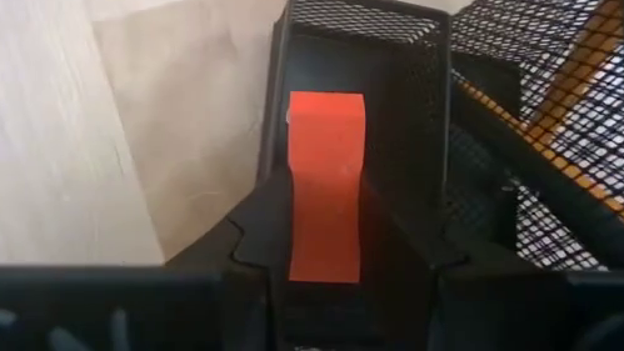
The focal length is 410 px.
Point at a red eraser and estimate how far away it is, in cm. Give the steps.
Location: (325, 187)
Opposite edges: (326, 93), (326, 282)
Span in pixels = 282 - 93 = 189 px
Physical span ~ 4.7 cm
Depth = focal length * physical span / span in pixels = 410 * 4.7 / 189 = 10.2 cm
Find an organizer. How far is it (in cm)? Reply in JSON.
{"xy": [387, 64], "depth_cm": 15.5}
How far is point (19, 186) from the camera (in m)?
0.134
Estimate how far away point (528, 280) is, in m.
0.041
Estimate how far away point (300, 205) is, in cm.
9.8
